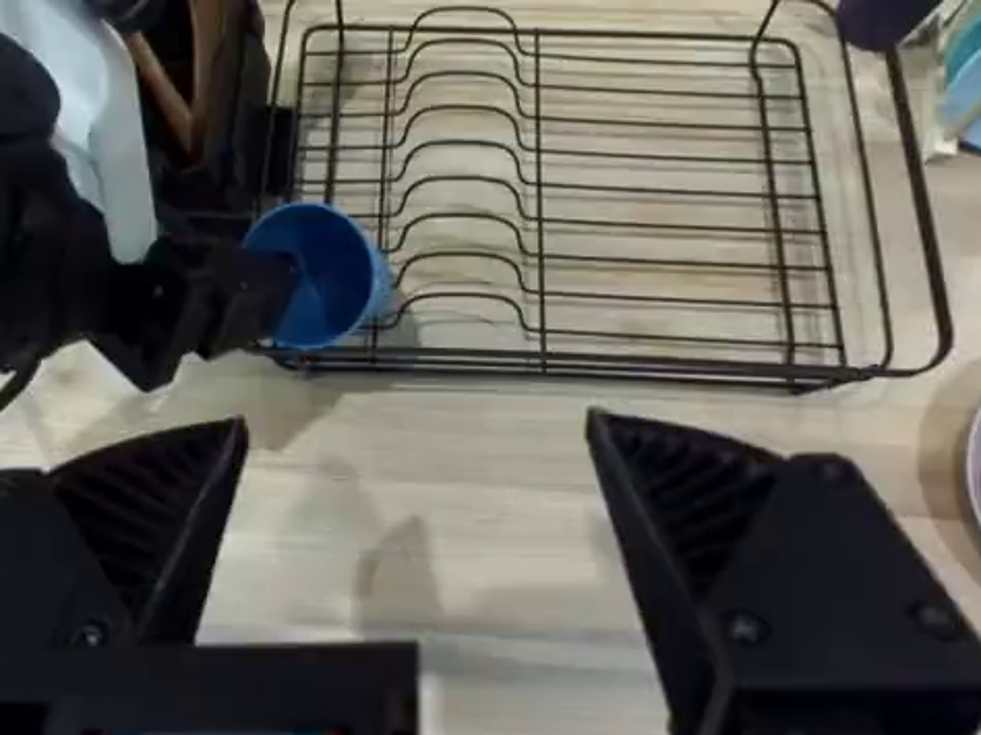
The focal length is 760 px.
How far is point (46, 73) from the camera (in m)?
0.222
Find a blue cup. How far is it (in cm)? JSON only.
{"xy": [307, 230], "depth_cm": 41.5}
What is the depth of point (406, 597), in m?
0.450
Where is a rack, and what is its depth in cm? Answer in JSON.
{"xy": [601, 183], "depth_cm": 53.5}
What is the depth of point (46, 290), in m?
0.264
